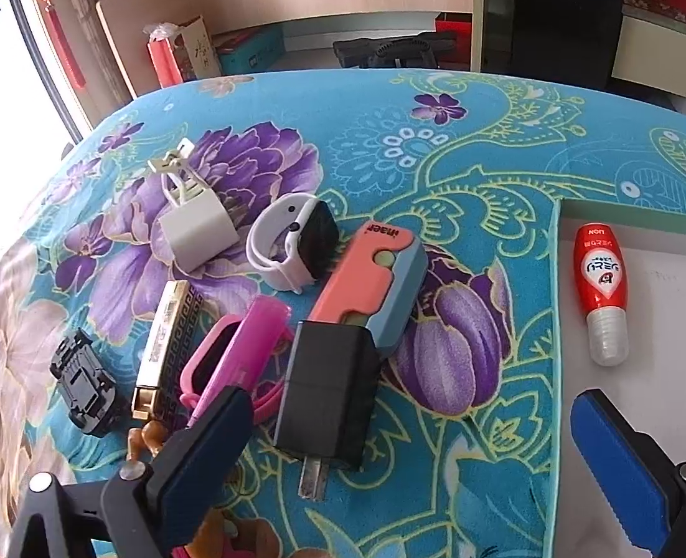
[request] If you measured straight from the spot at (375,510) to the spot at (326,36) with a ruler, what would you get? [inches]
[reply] 68.3 in.
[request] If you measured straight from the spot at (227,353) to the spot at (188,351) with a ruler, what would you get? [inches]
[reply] 1.9 in.
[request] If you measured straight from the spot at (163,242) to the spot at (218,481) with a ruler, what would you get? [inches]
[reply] 8.1 in.
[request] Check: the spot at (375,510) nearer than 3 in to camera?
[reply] No.
